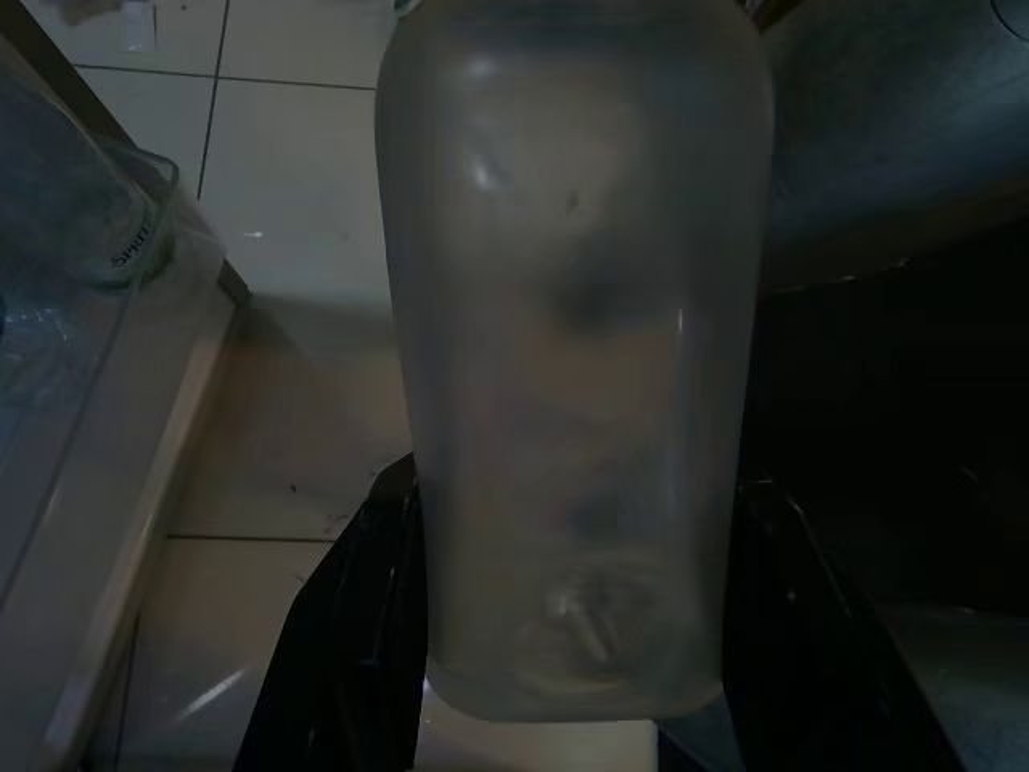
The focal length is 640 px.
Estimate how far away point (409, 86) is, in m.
0.068
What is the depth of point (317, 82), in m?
0.817
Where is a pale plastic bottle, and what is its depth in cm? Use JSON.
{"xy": [573, 145], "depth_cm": 6.6}
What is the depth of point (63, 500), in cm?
31.1
